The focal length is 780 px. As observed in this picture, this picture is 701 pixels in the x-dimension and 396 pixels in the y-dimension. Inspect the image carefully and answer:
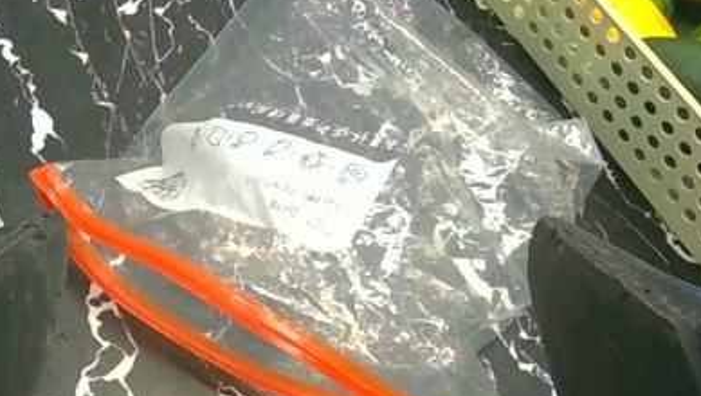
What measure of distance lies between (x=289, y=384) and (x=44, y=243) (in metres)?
0.236

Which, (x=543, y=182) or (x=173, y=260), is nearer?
(x=173, y=260)

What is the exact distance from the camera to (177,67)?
0.454 meters

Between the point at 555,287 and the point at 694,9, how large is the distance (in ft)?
1.398

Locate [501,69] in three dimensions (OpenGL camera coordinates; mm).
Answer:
(93, 80, -486)

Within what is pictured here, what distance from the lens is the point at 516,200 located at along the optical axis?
1.502ft

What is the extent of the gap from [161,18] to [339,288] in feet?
0.790

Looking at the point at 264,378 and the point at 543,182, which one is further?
the point at 543,182

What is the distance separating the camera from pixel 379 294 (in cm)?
32.3

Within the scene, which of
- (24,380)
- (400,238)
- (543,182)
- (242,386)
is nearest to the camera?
(24,380)

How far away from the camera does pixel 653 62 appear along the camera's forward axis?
0.427 m

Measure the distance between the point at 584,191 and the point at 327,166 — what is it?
184 mm

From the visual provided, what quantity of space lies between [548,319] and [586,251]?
0.022 metres

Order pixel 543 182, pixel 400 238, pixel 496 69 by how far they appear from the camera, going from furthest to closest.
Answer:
1. pixel 496 69
2. pixel 543 182
3. pixel 400 238

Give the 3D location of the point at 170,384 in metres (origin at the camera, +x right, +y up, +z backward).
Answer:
(-0.086, -0.088, -0.371)

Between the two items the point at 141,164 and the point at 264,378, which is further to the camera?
the point at 141,164

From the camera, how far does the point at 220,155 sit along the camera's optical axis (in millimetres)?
351

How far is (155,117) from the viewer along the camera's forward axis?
15.95 inches

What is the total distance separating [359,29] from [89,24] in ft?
0.532

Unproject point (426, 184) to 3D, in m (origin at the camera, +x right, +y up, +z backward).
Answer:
(0.043, 0.008, -0.451)

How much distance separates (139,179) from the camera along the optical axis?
371mm

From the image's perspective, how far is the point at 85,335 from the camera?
372 mm

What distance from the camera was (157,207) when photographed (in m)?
0.356
